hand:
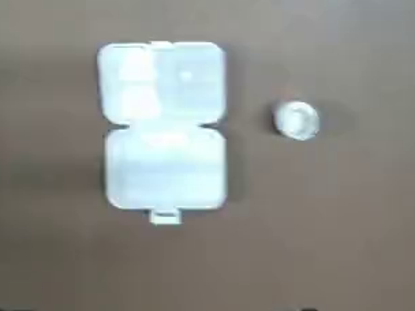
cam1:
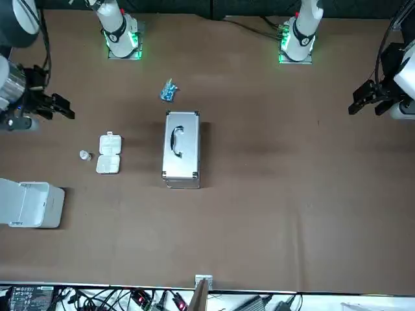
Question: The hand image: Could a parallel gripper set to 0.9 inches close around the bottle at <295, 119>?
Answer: No.

